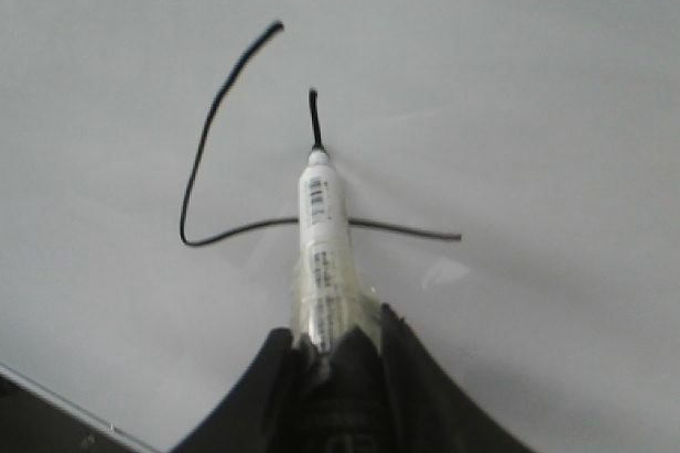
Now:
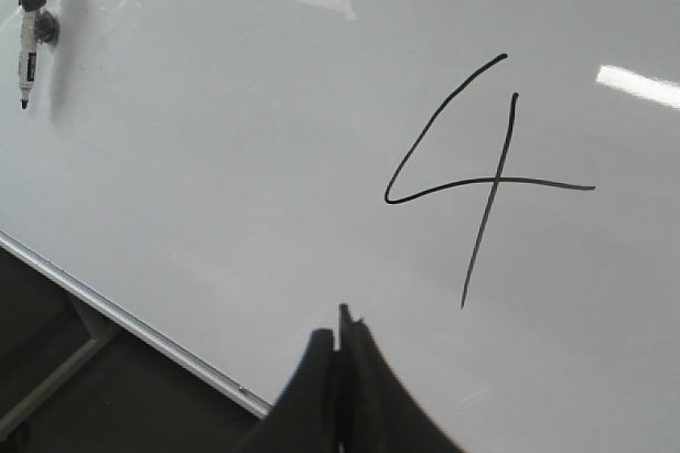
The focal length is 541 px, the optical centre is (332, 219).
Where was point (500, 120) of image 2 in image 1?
[291, 122]
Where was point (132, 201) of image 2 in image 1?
out of view
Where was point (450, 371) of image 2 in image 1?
hidden
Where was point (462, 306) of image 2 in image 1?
hidden
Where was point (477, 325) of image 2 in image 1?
hidden
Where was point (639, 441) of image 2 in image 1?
out of view
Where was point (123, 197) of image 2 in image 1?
out of view
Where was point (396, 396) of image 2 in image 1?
on the gripper
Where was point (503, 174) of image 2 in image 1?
hidden
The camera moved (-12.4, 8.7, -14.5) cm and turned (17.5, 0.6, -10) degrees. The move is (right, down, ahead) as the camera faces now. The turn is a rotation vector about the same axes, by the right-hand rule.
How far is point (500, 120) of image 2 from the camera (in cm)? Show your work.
Match in image 1: (291, 122)
Lens distortion: small
Corrected for the turn = (291, 122) rotated by (-17.5, -0.6, 10) degrees = (289, 282)
Parallax in x = 289 - 500 = -211 px
Pixels from centre = 289 - 332 = -43 px
Depth = (focal length * move right - pixels from centre * move ahead) / parallax = (541 * (-12.4) - (-43) * (-14.5)) / (-211) = (-6708.4 - 623.5) / (-211) = -7331.9 / (-211) = 34.7 cm
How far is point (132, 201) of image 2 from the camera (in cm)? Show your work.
Match in image 1: out of view, so can't triangulate
Depth ≈ 52.0 cm
